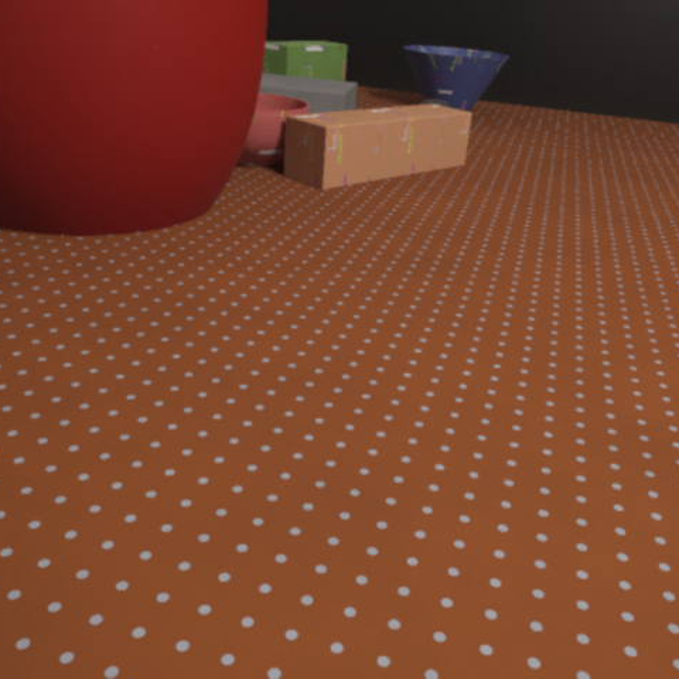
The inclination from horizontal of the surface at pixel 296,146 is 90 degrees.
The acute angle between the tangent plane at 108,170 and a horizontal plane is 72 degrees.
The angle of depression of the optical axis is 27 degrees.
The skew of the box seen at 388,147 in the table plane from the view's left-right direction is 43 degrees.
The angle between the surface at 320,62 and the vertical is 0 degrees.
